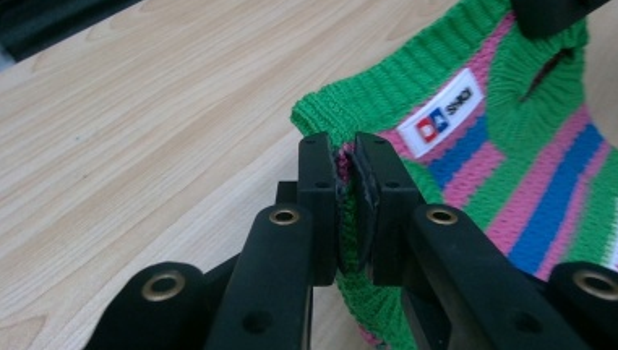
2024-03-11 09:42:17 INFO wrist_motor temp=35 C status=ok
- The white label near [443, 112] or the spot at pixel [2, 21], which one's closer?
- the white label near [443, 112]
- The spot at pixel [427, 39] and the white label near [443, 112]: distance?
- 2.9cm
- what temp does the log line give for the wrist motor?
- 35 c
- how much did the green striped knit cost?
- i can't tell the price from the photo.
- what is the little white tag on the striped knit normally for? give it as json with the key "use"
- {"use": "showing the brand or maker"}
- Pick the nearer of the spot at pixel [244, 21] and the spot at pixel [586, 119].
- the spot at pixel [586, 119]
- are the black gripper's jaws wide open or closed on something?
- closed on the knit fabric
